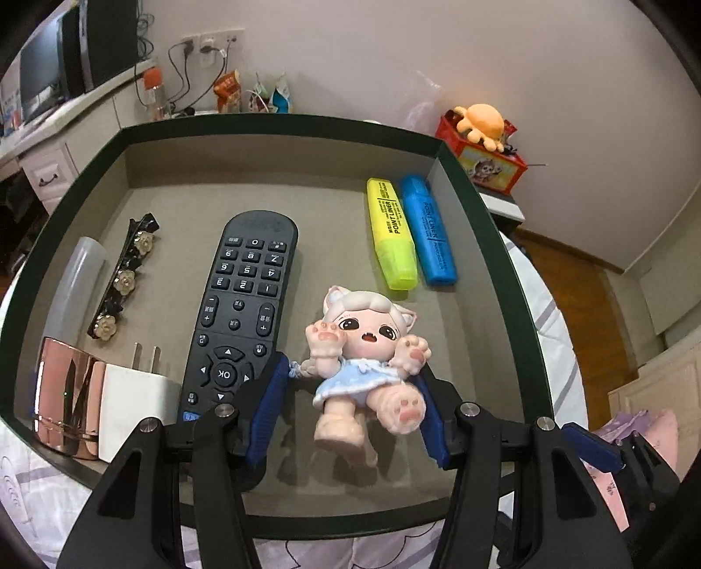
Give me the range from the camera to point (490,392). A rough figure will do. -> ~12 cm.
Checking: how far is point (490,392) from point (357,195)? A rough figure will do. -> ~17 cm.
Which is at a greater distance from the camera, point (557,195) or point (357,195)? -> Point (557,195).
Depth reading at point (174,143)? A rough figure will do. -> ~16 cm.
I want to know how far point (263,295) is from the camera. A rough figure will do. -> ~13 cm.
